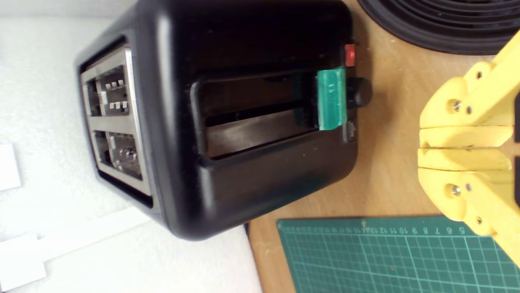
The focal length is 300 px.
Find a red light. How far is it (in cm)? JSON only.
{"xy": [349, 55], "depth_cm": 34.0}
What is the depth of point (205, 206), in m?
0.257
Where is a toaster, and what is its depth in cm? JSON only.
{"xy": [228, 121], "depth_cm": 25.5}
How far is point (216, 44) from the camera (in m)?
0.244
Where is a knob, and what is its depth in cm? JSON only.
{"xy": [360, 92], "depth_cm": 32.7}
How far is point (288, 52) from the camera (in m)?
0.287
